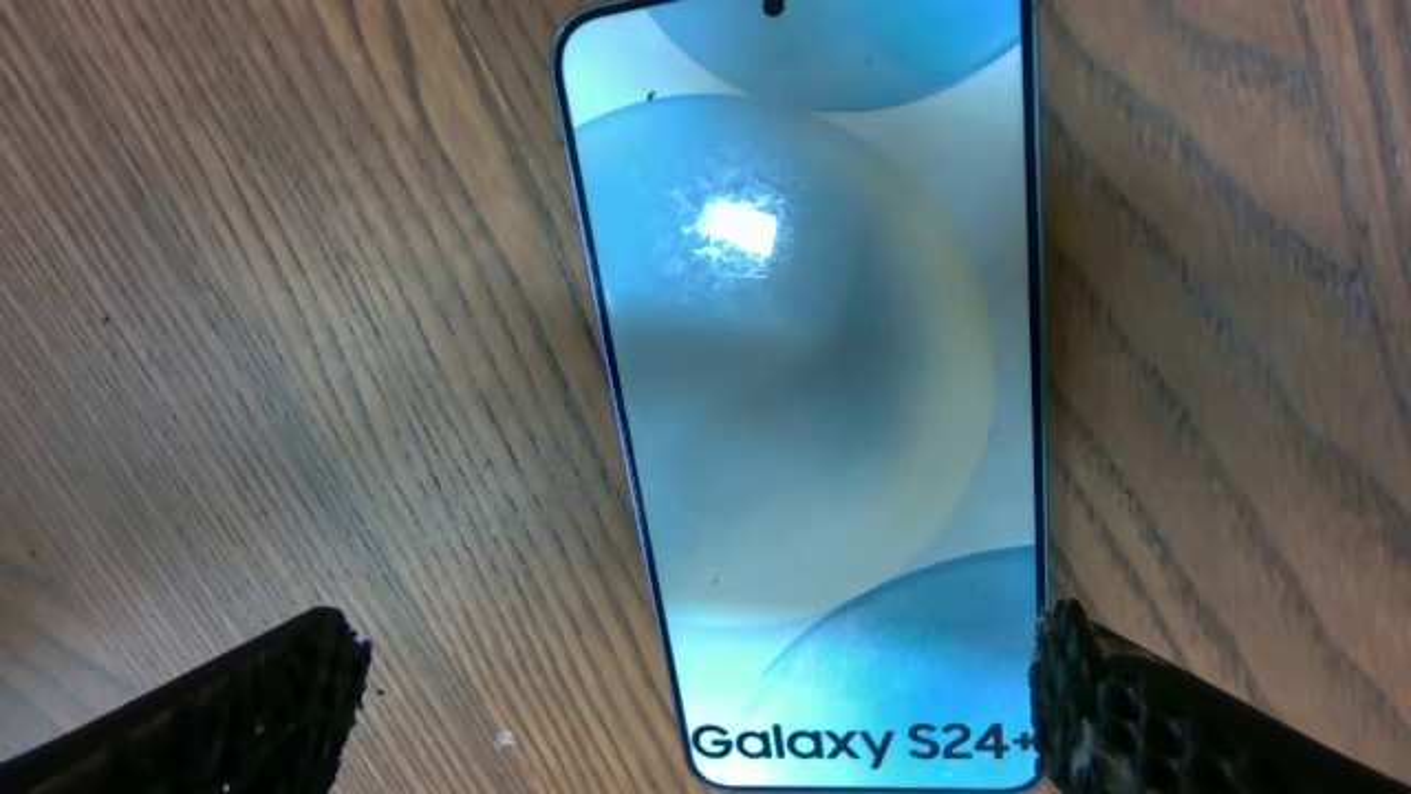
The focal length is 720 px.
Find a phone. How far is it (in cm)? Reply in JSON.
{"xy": [801, 133], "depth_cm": 11.2}
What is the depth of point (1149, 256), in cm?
11.9
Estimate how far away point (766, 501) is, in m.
0.132
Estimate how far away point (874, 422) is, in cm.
12.3
